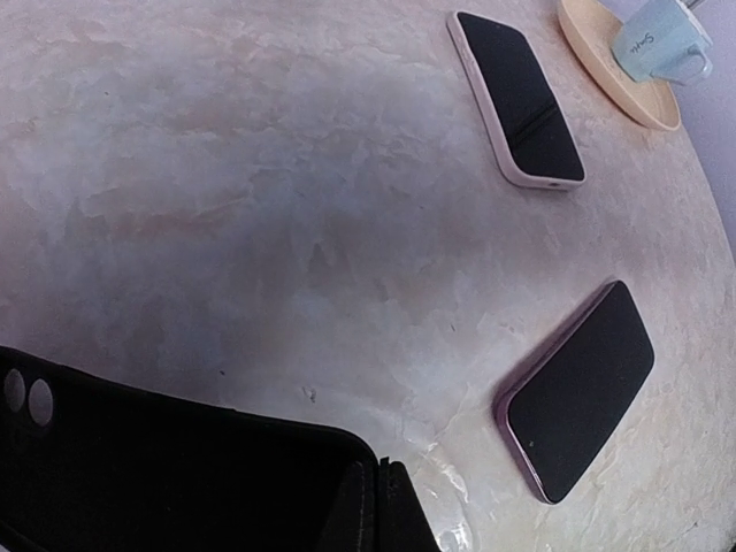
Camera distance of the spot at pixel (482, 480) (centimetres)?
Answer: About 17.3 cm
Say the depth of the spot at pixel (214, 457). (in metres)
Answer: About 0.094 m
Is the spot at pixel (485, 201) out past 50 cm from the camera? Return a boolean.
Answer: False
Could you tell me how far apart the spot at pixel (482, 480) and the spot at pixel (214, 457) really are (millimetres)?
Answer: About 132 mm
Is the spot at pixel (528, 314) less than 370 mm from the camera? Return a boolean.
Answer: True
